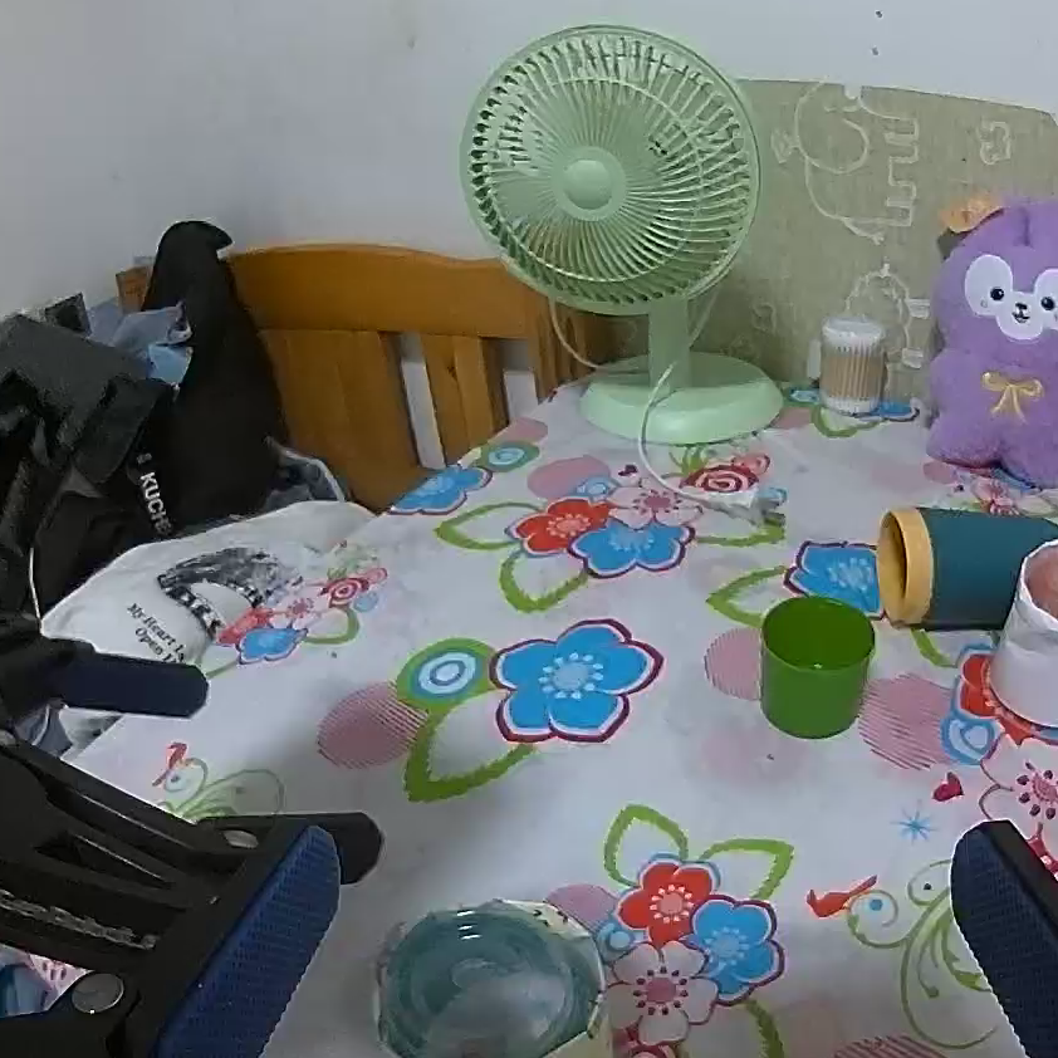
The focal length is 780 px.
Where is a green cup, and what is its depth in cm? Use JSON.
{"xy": [812, 641], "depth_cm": 36.5}
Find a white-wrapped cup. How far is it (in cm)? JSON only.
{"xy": [1057, 669], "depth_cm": 32.5}
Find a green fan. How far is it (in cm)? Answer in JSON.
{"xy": [610, 165], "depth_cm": 44.5}
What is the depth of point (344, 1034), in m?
0.243
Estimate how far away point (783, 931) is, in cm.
27.5
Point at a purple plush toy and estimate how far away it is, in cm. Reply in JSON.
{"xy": [1022, 300], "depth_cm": 49.0}
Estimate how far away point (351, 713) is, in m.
0.380
